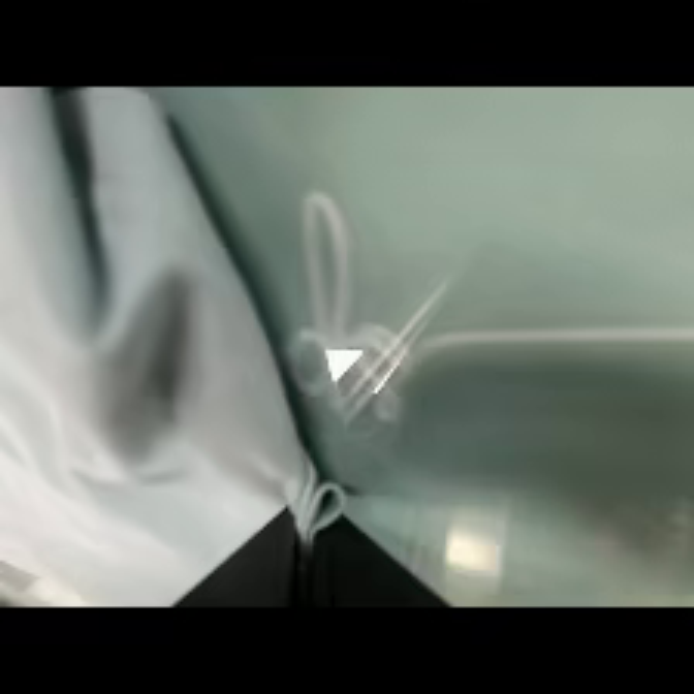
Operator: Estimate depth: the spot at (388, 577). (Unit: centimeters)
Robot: 14 centimeters.
